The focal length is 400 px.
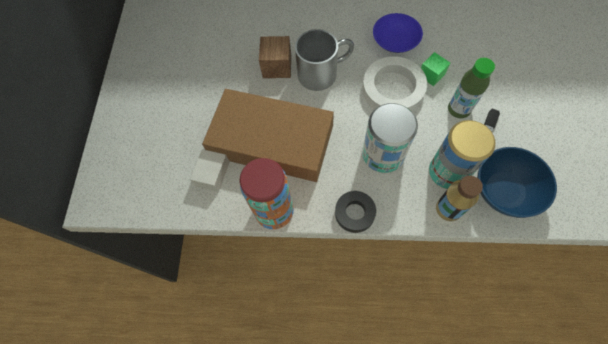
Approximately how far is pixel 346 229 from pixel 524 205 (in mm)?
289

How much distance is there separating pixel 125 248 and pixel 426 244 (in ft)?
2.833

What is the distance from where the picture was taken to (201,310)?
120.8 centimetres

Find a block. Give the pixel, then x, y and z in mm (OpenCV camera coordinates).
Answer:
[275,56], at (-51, -208, 722)

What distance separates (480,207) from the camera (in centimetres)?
65.4

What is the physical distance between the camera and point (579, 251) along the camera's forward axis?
4.021ft

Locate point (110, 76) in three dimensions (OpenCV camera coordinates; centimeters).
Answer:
(-38.2, -18.9, 78.9)

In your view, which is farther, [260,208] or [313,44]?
[313,44]

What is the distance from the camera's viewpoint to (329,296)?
1208mm

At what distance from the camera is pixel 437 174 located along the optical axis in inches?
25.44

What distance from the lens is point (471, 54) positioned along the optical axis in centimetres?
77.1

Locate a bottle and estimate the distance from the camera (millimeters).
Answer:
[459,198], 572 millimeters

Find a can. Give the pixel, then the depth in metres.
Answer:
(462, 153), 0.560 metres

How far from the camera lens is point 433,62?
72.4 cm

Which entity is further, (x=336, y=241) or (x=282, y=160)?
(x=336, y=241)

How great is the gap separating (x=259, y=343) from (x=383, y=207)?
720 millimetres

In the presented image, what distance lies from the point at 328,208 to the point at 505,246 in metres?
0.839

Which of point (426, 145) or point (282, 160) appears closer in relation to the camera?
point (282, 160)

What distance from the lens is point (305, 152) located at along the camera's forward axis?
0.650 m

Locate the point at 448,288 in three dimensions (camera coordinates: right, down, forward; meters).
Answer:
(0.434, 0.350, 1.201)
